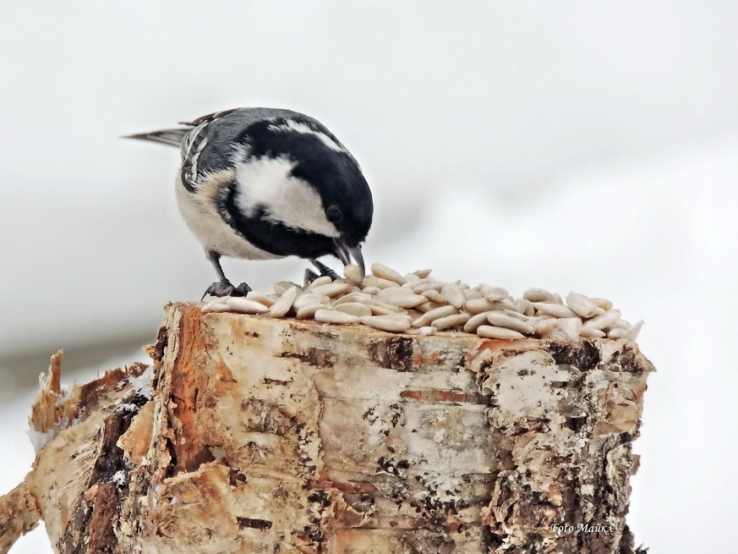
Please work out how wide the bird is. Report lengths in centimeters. 5 cm
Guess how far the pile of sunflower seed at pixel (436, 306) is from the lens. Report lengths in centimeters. 27 cm
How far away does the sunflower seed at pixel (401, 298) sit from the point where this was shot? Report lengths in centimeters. 27 cm
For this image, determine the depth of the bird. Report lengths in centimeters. 33 cm
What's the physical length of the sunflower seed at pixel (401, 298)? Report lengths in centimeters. 1 cm
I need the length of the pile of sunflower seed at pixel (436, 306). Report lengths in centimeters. 9 cm
